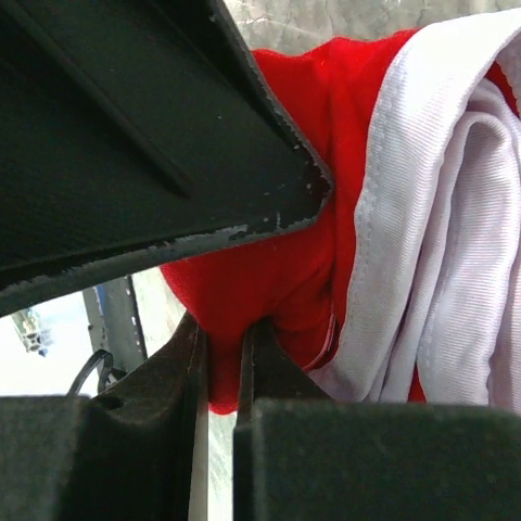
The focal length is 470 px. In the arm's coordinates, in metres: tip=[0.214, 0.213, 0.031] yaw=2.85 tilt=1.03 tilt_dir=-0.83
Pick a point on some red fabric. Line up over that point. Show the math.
Red fabric: at (277, 279)
Going straight down, the gripper lands at: (287, 297)
Gap right in the picture ≈ 0.034 m (as if seen from straight overhead; perspective puts the point's pixel left of the landing spot)
Gap up in the picture ≈ 0.030 m
Picture right, in the arm's axes = (cos(yaw), sin(yaw)) = (cos(2.85), sin(2.85)) = (-0.958, 0.287)
Picture up, in the arm's axes = (-sin(yaw), cos(yaw)) = (-0.287, -0.958)
Move = gap right · picture right + gap up · picture up = 0.034 · (-0.958, 0.287) + 0.030 · (-0.287, -0.958) = (-0.041, -0.019) m
New position = tip + move = (0.214, 0.213) + (-0.041, -0.019) = (0.173, 0.194) m
Distance to move = √((-0.041)² + (-0.019)²) = 0.045 m
Lined up before the move (within 0.02 m)? 0.045 ≥ 0.02, so no
